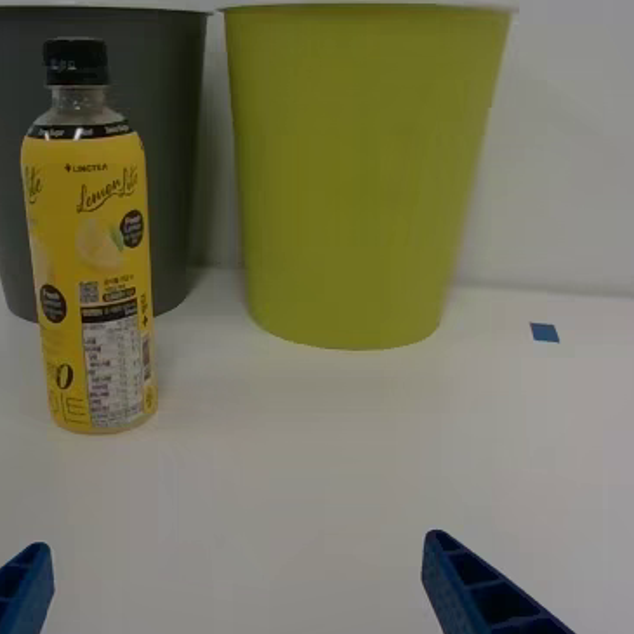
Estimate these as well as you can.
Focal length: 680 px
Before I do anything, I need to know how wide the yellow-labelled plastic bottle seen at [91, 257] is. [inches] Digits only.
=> 2.4
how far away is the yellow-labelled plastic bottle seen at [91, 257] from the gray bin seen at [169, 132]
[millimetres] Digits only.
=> 191
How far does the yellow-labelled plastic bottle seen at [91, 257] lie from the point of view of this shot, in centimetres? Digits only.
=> 34.2
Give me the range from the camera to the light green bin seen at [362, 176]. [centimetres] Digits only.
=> 44.1
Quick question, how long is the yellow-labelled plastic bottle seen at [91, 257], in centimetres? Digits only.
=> 20.3
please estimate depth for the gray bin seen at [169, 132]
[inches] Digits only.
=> 19.5
